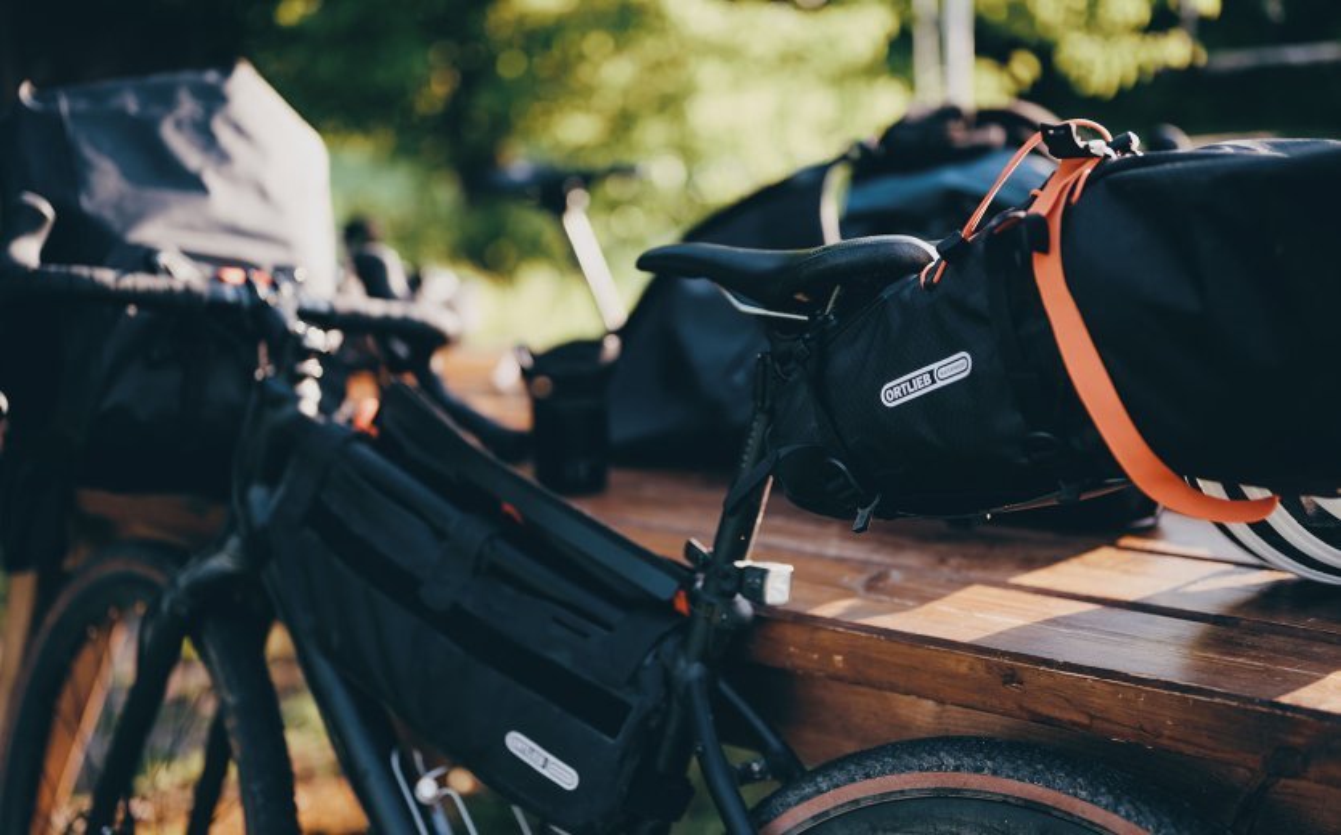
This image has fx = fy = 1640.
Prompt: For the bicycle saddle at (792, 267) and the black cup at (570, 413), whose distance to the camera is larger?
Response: The black cup

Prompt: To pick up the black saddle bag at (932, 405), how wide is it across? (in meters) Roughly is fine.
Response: 0.26 meters

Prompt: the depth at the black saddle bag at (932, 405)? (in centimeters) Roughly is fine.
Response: 133 centimeters

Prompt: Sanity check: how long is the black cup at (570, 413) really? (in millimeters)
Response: 194 millimeters

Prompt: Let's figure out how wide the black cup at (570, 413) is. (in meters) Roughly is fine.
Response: 0.10 meters

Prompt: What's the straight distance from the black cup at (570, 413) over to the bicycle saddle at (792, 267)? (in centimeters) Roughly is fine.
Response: 72 centimeters

